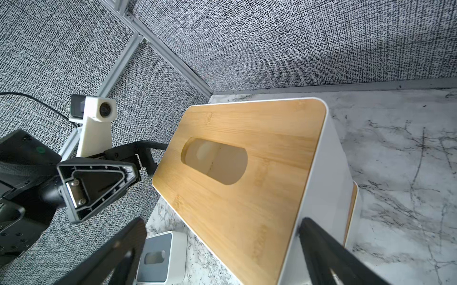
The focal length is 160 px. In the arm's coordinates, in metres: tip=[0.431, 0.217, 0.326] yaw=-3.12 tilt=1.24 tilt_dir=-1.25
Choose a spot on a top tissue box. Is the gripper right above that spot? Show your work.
Top tissue box: at (246, 197)
Spot straight below the gripper: (245, 235)
Offset right in the picture ≈ 0.004 m
Offset up in the picture ≈ 0.023 m
Picture right, in the arm's axes = (cos(yaw), sin(yaw)) = (cos(-3.12), sin(-3.12)) = (-1.000, -0.022)
Picture up, in the arm's axes = (-sin(yaw), cos(yaw)) = (0.022, -1.000)
Move = offset right × picture right + offset up × picture up = 0.004 × (-1.000, -0.022) + 0.023 × (0.022, -1.000) = (-0.003, -0.023) m
New position = tip + move = (0.431, 0.217) + (-0.003, -0.023) = (0.428, 0.194) m
Distance to move = √((-0.003)² + (-0.023)²) = 0.023 m
Lined up (within 0.02 m)? 0.023 ≥ 0.02, so no
